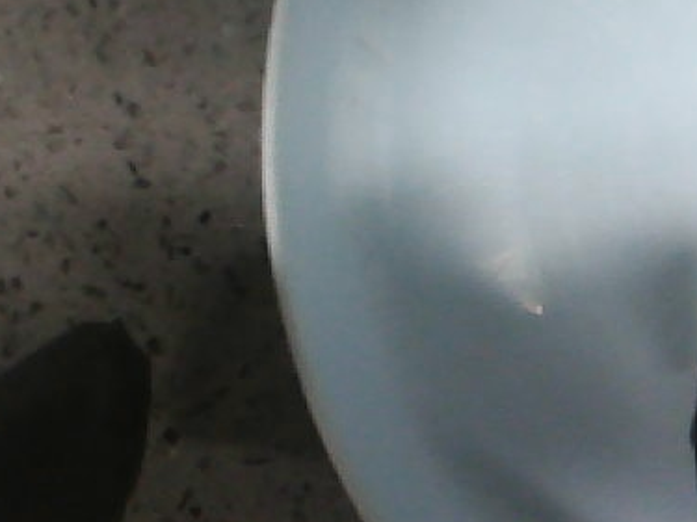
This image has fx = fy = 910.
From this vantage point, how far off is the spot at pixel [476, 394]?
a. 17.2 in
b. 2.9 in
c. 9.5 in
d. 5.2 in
d. 5.2 in
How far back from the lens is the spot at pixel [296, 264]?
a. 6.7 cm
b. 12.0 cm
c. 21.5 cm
b. 12.0 cm
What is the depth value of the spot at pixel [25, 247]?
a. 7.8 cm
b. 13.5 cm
b. 13.5 cm
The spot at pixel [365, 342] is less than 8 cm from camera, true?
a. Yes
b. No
b. No
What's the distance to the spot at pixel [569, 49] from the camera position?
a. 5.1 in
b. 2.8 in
a. 5.1 in
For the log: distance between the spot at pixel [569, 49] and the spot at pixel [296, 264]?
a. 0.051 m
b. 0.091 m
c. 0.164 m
a. 0.051 m
